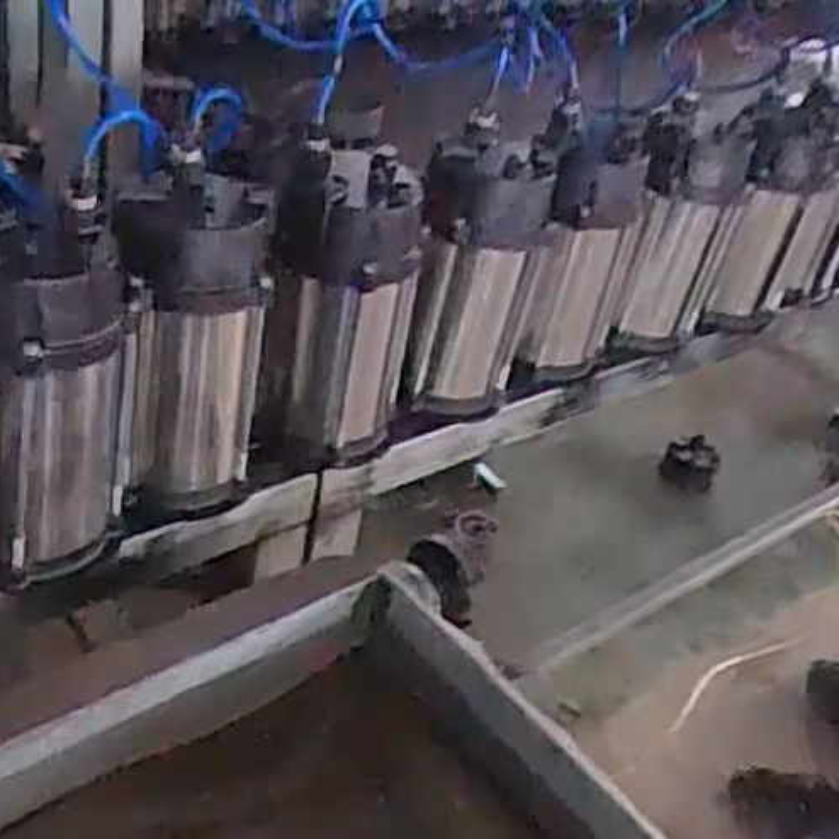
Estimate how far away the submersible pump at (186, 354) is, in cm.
87.1
